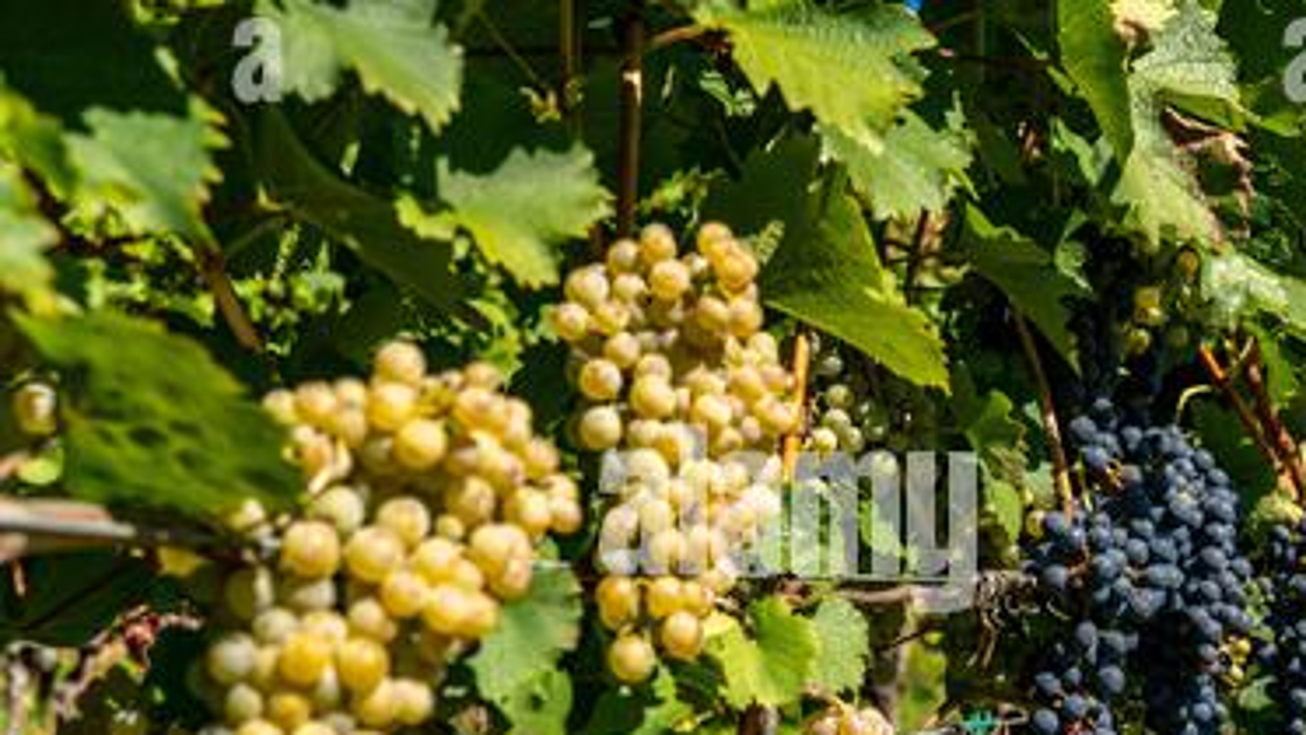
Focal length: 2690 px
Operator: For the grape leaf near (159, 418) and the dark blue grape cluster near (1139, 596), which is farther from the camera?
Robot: the dark blue grape cluster
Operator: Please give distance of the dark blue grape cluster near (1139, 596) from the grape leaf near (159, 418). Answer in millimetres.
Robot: approx. 544 millimetres
